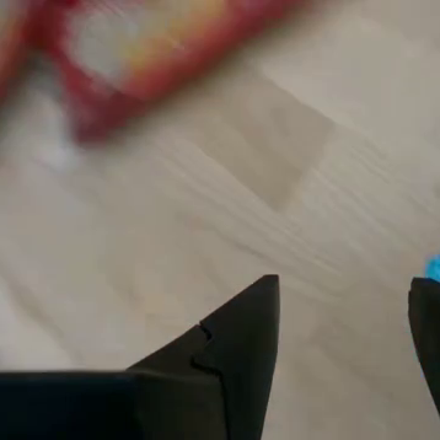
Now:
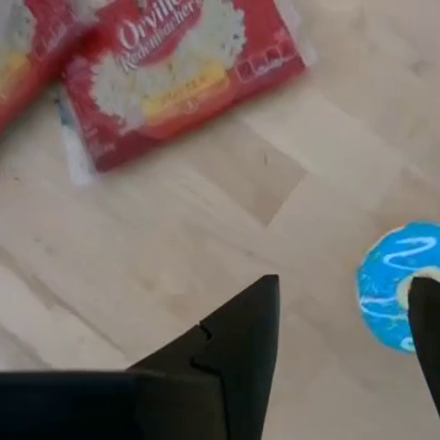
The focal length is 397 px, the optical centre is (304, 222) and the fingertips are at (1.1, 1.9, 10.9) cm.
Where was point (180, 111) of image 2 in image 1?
[167, 57]
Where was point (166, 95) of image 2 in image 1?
[150, 39]
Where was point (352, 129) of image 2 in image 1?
[407, 59]
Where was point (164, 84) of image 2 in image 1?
[149, 25]
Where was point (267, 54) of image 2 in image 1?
out of view
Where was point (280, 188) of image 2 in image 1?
[300, 158]
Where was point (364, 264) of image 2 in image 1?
out of view
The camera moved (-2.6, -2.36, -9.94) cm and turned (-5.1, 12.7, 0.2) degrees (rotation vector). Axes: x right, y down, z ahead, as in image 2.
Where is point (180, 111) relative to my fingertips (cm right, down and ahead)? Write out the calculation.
In image 1: (167, 57)
Lens distortion: small
Without the rotation = (167, 57) rotated by (5.1, -12.7, -0.2) degrees = (48, -8)
Parallax in x = 48 - 180 = -132 px
Pixels from centre = 48 - 304 = -256 px
Depth = (focal length * move right - pixels from centre * move ahead) / parallax = (397 * (-2.6) - (-256) * (-9.94)) / (-132) = (-1032.2 - 2544.64) / (-132) = -3576.84 / (-132) = 27.1 cm
Right of the camera = (x - centre x) * depth / focal length = (180 - 304) * 27.1 / 397 = -8.5 cm
Down from the camera = (y - centre y) * depth / focal length = (111 - 222) * 27.1 / 397 = -7.6 cm
From the fingertips = (right, down, depth) - fingertips = (-8.5, -7.6, 27.1) - (1.1, 1.9, 10.9) = (-9.6, -9.5, 16.2) cm
Is that point where the fingertips would close? no
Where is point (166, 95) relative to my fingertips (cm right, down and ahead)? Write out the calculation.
In image 1: (150, 39)
Lens distortion: small
Without the rotation = (150, 39) rotated by (5.1, -12.7, -0.2) degrees = (25, -32)
Parallax in x = 25 - 166 = -141 px
Pixels from centre = 25 - 304 = -279 px
Depth = (focal length * move right - pixels from centre * move ahead) / parallax = (397 * (-2.6) - (-279) * (-9.94)) / (-141) = (-1032.2 - 2773.26) / (-141) = -3805.46 / (-141) = 27.0 cm
Right of the camera = (x - centre x) * depth / focal length = (166 - 304) * 27.0 / 397 = -9.4 cm
Down from the camera = (y - centre y) * depth / focal length = (95 - 222) * 27.0 / 397 = -8.6 cm
From the fingertips = (right, down, depth) - fingertips = (-9.4, -8.6, 27.0) - (1.1, 1.9, 10.9) = (-10.5, -10.5, 16.1) cm
Is that point where the fingertips would close? no
